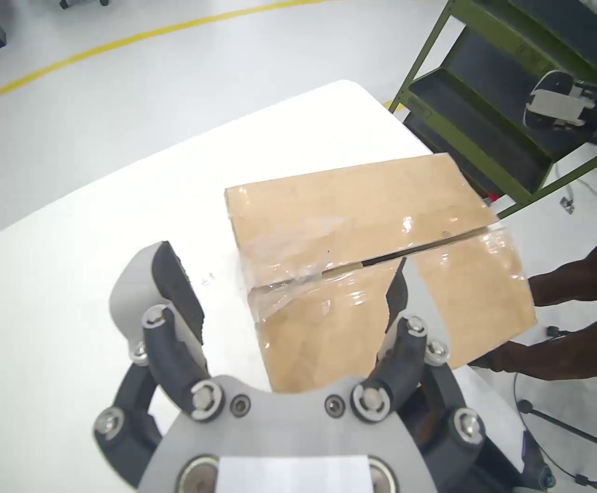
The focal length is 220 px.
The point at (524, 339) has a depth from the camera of 103.1 cm.
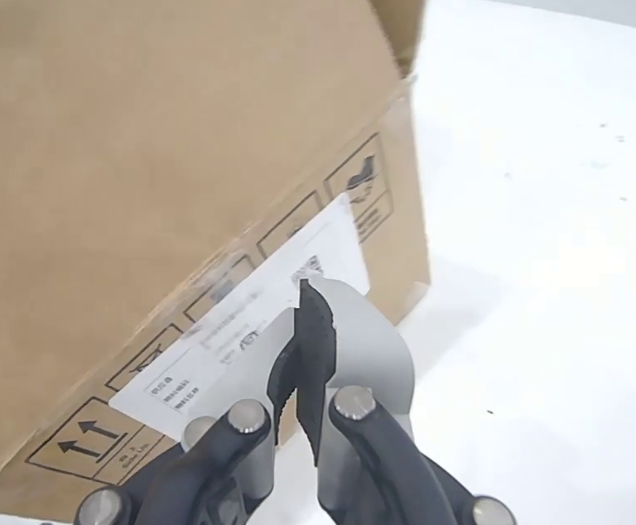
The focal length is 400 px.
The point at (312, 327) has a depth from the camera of 10.8 cm.
